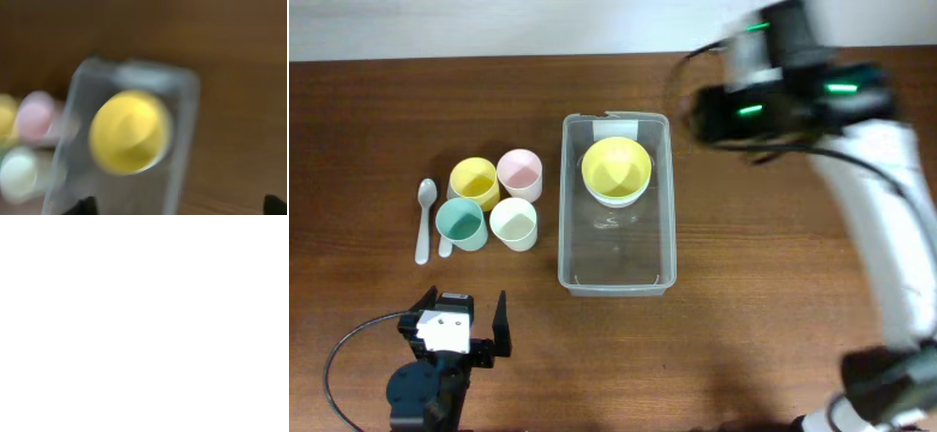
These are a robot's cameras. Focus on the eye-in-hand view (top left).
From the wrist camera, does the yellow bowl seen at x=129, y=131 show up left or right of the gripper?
left
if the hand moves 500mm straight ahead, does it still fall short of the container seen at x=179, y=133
No.
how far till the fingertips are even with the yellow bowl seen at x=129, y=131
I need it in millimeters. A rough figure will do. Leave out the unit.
278
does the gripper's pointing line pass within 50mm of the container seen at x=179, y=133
No.
